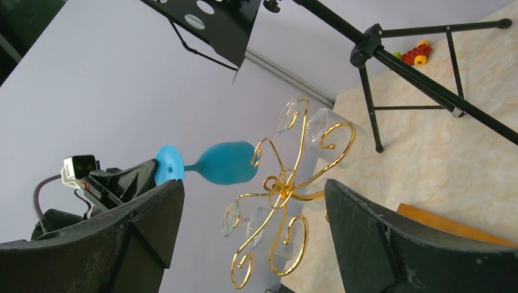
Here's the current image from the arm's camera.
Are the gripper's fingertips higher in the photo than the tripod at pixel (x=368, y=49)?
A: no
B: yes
A: no

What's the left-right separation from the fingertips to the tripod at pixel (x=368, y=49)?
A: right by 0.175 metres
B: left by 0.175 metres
A: right by 0.175 metres

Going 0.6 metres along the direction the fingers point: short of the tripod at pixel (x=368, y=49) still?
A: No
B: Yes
A: No

